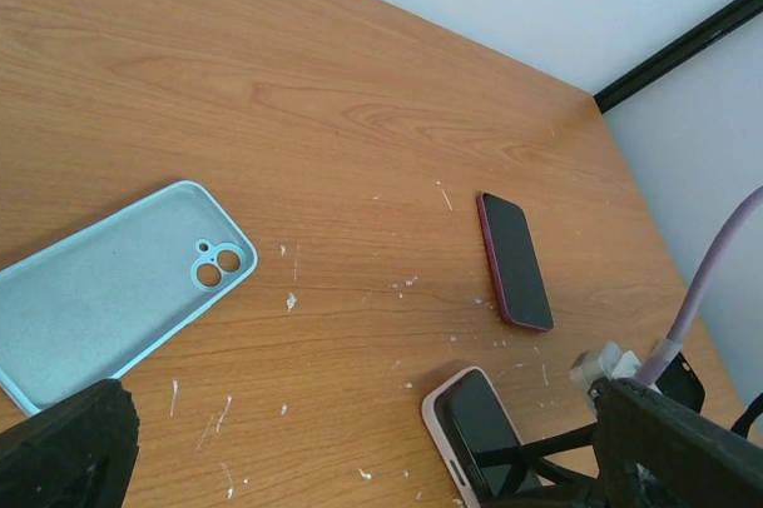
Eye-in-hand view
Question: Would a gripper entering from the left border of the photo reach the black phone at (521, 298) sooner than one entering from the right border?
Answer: No

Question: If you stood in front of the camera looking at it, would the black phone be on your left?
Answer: Yes

